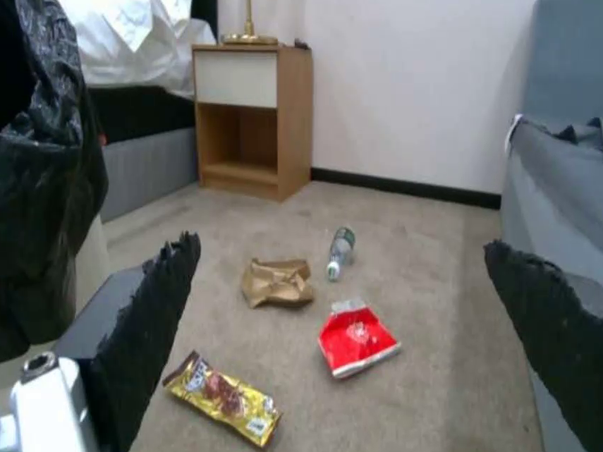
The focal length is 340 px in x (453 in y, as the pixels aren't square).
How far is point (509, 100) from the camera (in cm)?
126.6
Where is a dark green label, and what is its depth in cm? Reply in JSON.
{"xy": [344, 236], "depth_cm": 95.3}
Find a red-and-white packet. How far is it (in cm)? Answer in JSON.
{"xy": [356, 338], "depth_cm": 64.3}
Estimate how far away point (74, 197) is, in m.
0.271
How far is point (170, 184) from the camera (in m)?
1.407
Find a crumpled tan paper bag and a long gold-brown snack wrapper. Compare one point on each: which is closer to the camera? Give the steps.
Crumpled tan paper bag: pixel (277, 282), depth: about 78.7 cm
Long gold-brown snack wrapper: pixel (222, 398), depth: about 55.2 cm
Comparison: 55.2 < 78.7
Closer: long gold-brown snack wrapper
